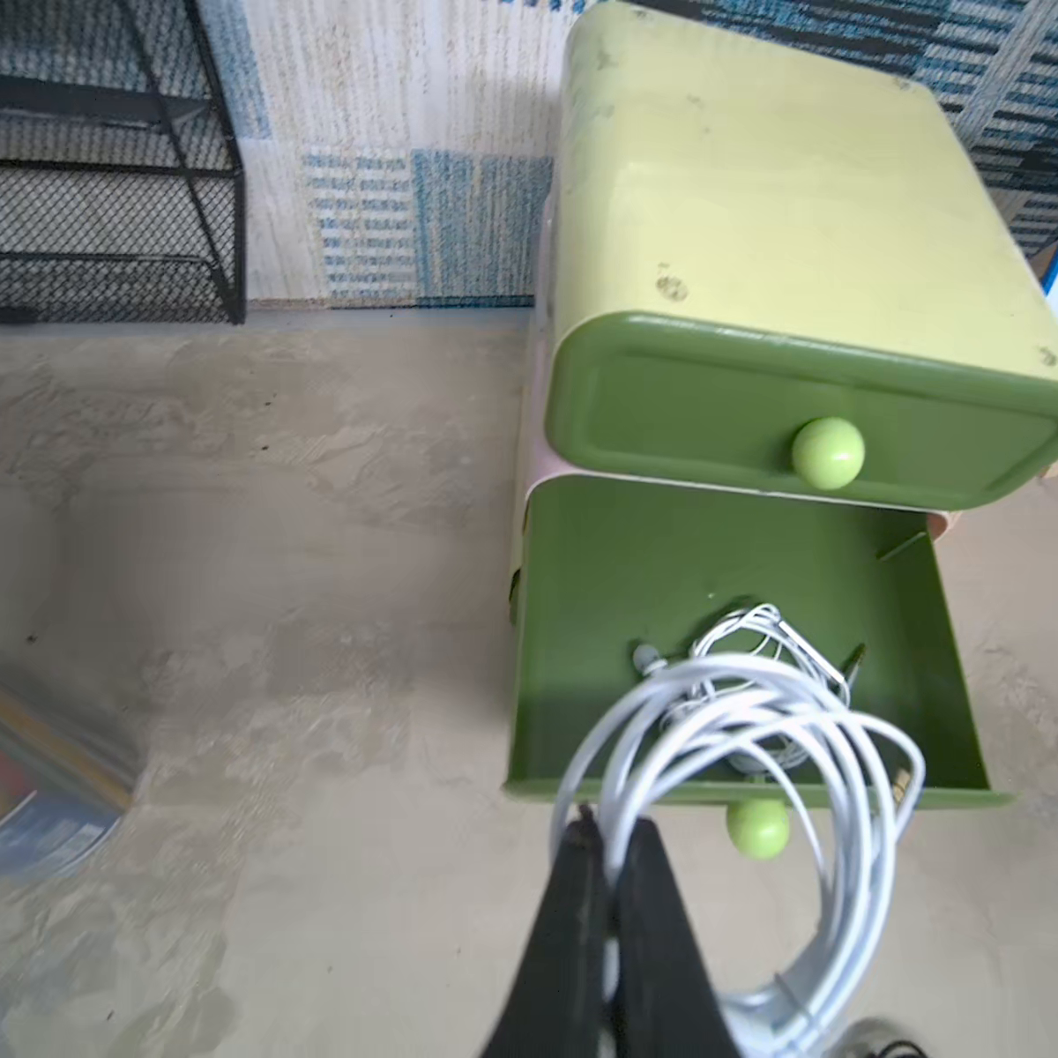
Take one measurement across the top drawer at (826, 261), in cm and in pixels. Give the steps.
Actual size ≈ 17.3 cm
Edges: (557, 230), (1037, 287)
Size in the image = √((1037 − 557)² + (287 − 230)²) = 483 px
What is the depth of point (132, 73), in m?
0.320
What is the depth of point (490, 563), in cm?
36.8
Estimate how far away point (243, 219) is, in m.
0.362
